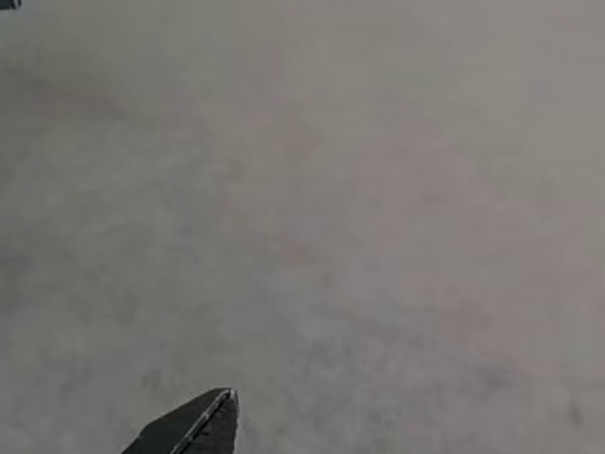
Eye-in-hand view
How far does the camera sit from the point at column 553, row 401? Approximately 18.5 cm
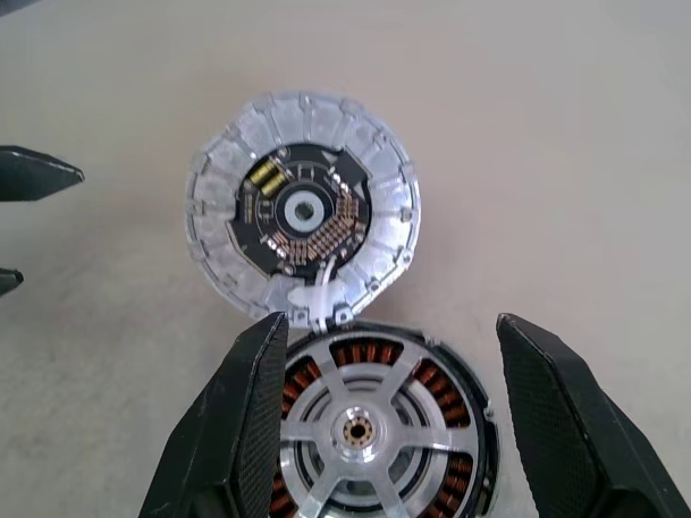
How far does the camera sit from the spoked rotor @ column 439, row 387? Approximately 14.3 cm
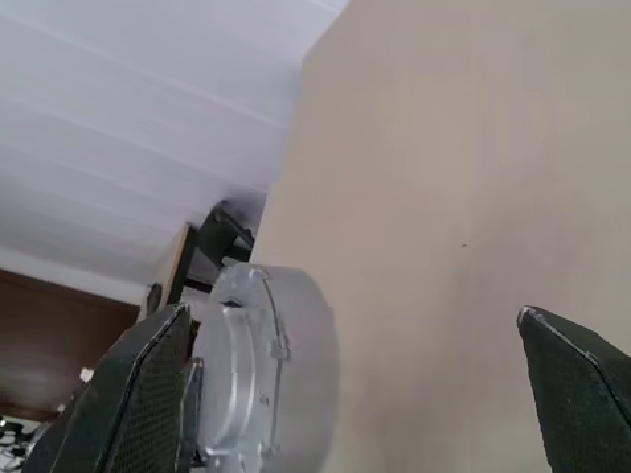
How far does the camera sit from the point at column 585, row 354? Approximately 8.3 cm
